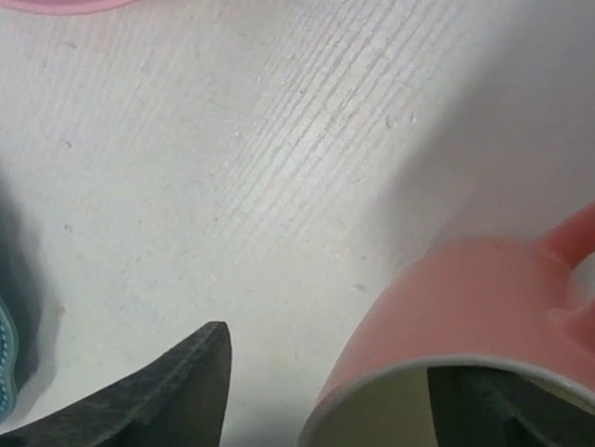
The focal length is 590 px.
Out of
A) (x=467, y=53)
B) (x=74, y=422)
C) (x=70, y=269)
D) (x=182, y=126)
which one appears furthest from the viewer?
(x=70, y=269)

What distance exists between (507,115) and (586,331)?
0.091m

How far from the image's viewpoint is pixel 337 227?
0.715 ft

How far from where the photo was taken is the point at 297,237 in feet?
0.737

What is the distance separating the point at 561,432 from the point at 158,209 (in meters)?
0.193

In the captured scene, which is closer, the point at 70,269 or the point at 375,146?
the point at 375,146

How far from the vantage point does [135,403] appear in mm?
91

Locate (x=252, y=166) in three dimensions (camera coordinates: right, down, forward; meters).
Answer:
(-0.016, -0.021, 0.221)

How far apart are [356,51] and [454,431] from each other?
0.128m

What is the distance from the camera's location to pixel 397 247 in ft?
0.699

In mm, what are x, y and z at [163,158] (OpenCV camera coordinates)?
(-51, -25, 232)

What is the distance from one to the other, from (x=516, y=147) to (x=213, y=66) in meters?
0.108

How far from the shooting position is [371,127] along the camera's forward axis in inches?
7.93

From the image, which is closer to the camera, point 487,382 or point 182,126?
point 487,382

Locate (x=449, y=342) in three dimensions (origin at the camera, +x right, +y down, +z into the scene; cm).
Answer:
(3.1, 2.4, 11.4)

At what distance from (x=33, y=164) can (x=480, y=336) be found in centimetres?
20.8

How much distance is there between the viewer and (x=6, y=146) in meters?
0.255

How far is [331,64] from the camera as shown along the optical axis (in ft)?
0.653

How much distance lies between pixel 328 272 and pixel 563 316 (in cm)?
11.3

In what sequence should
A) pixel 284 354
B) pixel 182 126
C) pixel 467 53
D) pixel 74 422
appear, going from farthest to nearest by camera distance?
1. pixel 284 354
2. pixel 182 126
3. pixel 467 53
4. pixel 74 422

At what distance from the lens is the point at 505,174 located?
0.192 metres

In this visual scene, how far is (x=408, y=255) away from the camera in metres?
0.213

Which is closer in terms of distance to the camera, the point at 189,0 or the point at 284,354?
the point at 189,0
